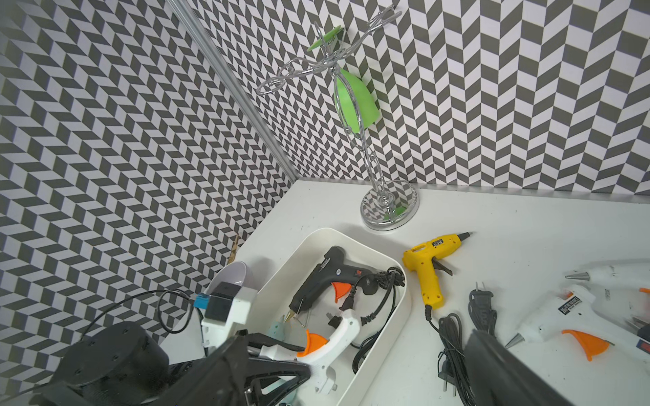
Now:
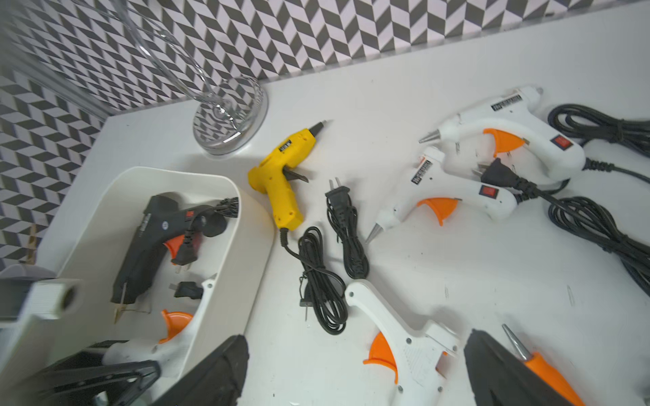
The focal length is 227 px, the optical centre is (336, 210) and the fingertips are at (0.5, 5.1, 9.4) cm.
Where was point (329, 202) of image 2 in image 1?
[472, 299]
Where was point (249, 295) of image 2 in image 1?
[385, 348]
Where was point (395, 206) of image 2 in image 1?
[541, 325]
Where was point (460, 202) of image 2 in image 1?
[612, 346]
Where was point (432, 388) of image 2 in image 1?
out of view
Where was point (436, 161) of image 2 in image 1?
[586, 300]
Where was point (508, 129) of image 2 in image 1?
out of view
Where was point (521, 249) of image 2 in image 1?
out of view
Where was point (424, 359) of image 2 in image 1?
out of view
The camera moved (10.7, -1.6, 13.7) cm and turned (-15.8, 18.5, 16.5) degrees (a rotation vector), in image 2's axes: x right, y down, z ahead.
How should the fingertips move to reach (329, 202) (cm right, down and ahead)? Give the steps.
In image 1: (472, 299)
Lens distortion: small
With the camera's turn undone = (472, 299) rotated by (15.8, -18.5, -16.5) degrees = (391, 201)
Parallax in x = 391 - 329 = 62 px
Pixels from centre = 391 - 336 = 55 px
Depth = (focal length × move right - pixels from centre × move ahead) / parallax = (227 × 10.7 - 55 × 13.7) / 62 = (2428.9 - 753.5) / 62 = 1675.4 / 62 = 27.0 cm
Right of the camera ≈ -0.8 cm
Down from the camera ≈ -0.8 cm
Offset = (right, down, depth) - fingertips = (-0.8, -0.8, 27.0) - (0.5, 5.1, 9.4) = (-1.3, -5.9, 17.6) cm
Between the fingers? no
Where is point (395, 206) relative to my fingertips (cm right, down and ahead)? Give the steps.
In image 1: (541, 325)
Lens distortion: small
With the camera's turn undone = (541, 325) rotated by (15.8, -18.5, -16.5) degrees = (438, 203)
Parallax in x = 438 - 395 = 43 px
Pixels from centre = 438 - 336 = 102 px
Depth = (focal length × move right - pixels from centre × move ahead) / parallax = (227 × 10.7 - 102 × 13.7) / 43 = (2428.9 - 1397.4) / 43 = 1031.5 / 43 = 24.0 cm
Right of the camera = (x - centre x) × depth / focal length = (395 - 336) × 24.0 / 227 = 6.2 cm
Down from the camera = (y - centre y) × depth / focal length = (206 - 210) × 24.0 / 227 = -0.4 cm
Offset = (right, down, depth) - fingertips = (6.2, -0.4, 24.0) - (0.5, 5.1, 9.4) = (5.7, -5.5, 14.6) cm
Between the fingers? no
